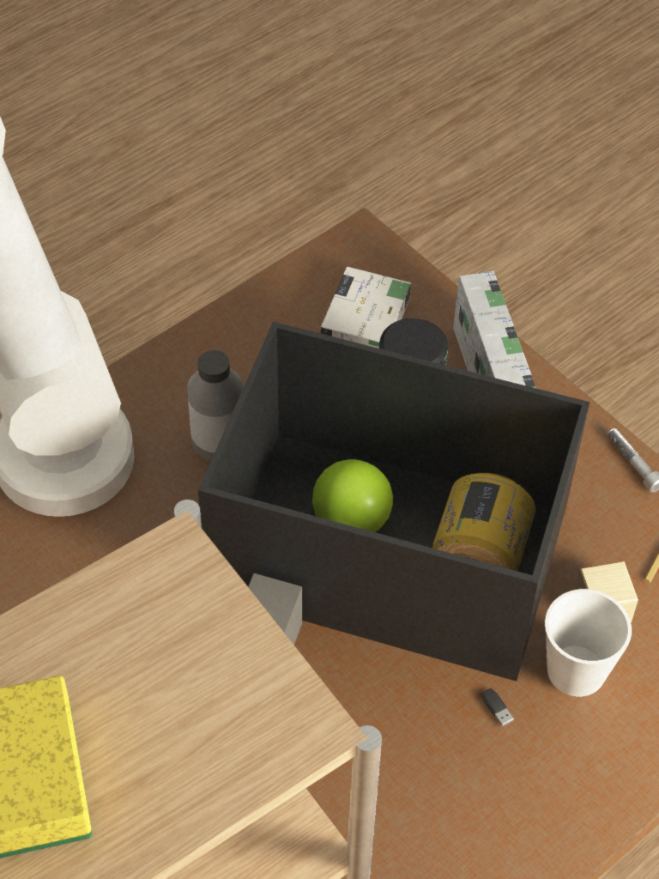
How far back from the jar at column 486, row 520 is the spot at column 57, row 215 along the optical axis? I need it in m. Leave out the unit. 1.51
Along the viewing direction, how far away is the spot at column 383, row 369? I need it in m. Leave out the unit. 1.57
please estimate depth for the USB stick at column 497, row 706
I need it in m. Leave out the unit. 1.52
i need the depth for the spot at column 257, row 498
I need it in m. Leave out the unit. 1.66
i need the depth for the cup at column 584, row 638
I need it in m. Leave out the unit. 1.56
